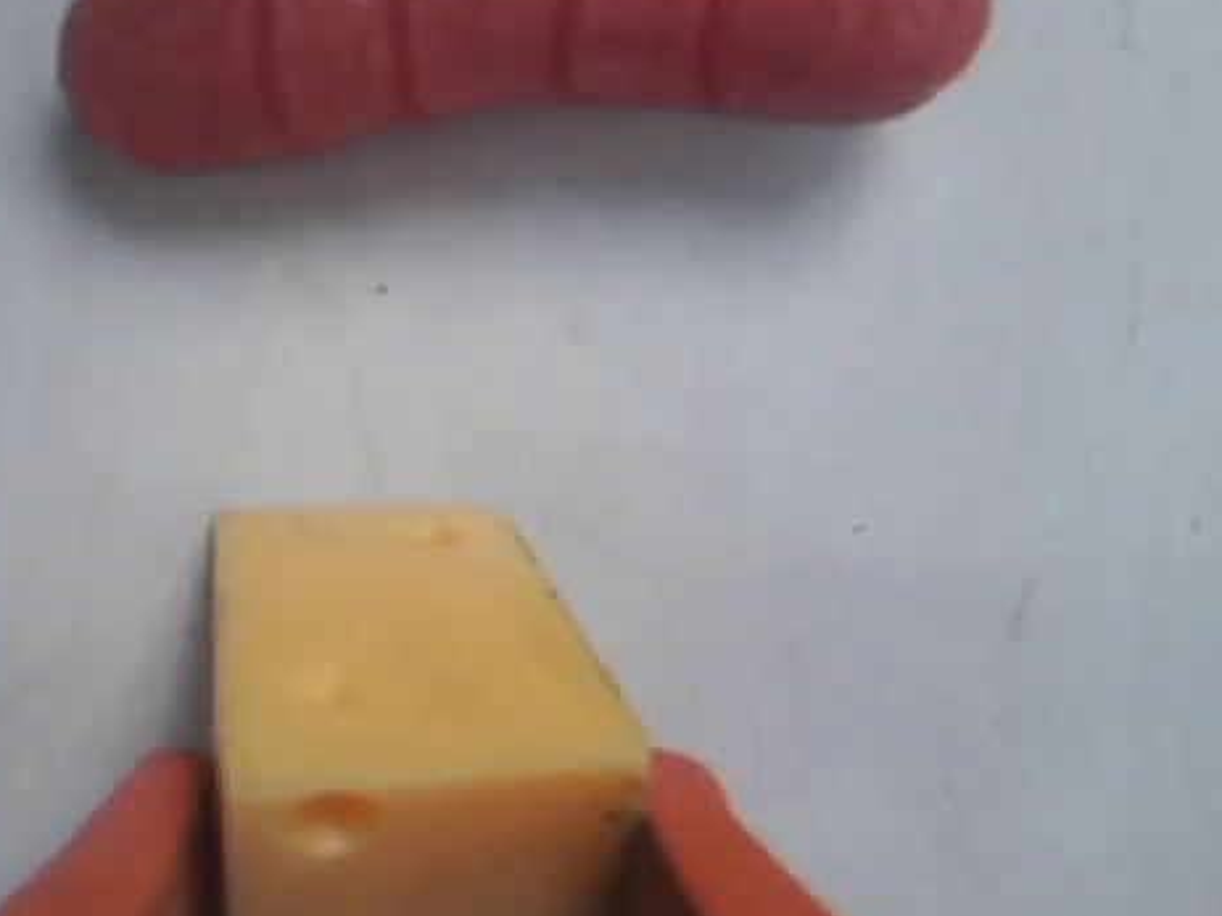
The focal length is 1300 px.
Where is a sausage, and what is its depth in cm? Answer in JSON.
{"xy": [223, 43], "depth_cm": 12.0}
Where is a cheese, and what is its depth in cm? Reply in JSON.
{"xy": [434, 756], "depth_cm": 9.8}
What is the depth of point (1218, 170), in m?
0.170
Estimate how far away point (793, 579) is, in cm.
15.9
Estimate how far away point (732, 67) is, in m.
0.131
